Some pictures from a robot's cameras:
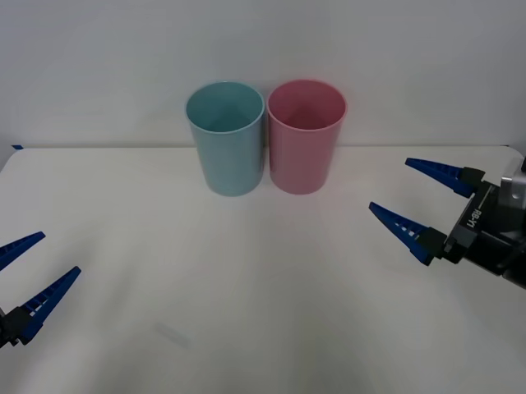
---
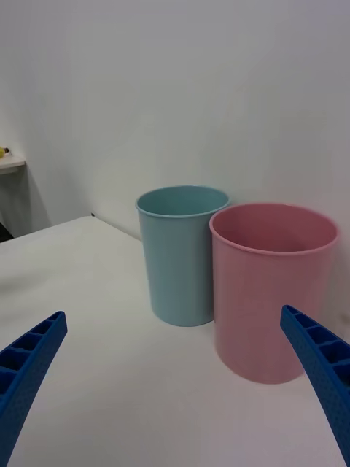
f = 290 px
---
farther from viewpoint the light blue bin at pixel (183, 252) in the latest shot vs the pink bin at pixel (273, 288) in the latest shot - The light blue bin
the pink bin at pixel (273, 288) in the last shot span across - 14.7 cm
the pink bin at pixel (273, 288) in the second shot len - 26.7 cm
